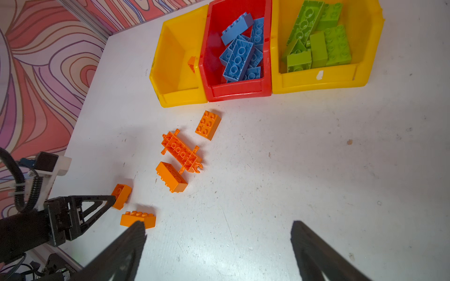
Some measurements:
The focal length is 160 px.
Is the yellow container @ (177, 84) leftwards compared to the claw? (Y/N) Y
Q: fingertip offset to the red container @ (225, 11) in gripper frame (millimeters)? right 25 mm; up 163 mm; forward 329 mm
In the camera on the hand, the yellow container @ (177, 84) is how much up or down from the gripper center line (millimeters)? up 27 mm
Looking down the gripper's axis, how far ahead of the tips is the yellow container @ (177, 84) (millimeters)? 354 mm
